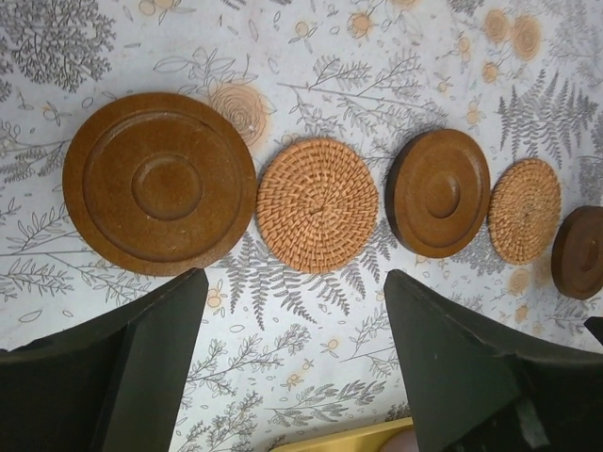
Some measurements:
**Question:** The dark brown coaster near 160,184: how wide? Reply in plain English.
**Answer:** The dark brown coaster near 160,184 measures 107 mm across.

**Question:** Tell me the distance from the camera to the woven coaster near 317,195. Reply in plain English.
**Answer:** The camera is separated from the woven coaster near 317,195 by 264 mm.

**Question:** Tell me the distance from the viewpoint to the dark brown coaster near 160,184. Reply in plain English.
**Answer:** From where the picture was taken, the dark brown coaster near 160,184 is about 219 mm away.

